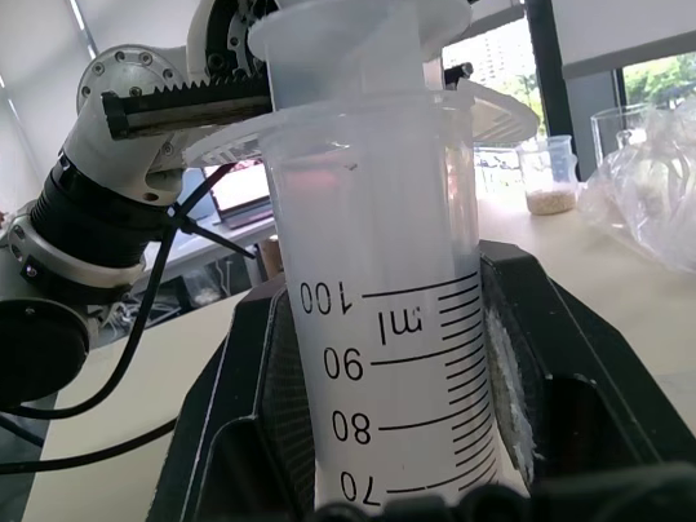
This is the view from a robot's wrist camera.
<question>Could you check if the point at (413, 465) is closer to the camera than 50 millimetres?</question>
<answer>No</answer>
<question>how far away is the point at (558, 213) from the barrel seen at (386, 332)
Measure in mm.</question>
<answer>694</answer>
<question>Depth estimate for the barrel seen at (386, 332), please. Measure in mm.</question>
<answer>74</answer>
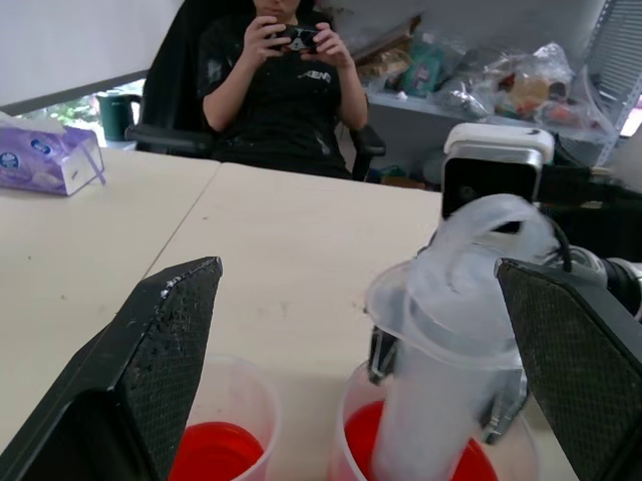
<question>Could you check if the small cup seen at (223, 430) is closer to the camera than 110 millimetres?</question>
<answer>No</answer>
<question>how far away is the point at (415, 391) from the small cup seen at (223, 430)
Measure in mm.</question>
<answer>128</answer>
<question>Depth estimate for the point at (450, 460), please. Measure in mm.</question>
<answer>192</answer>
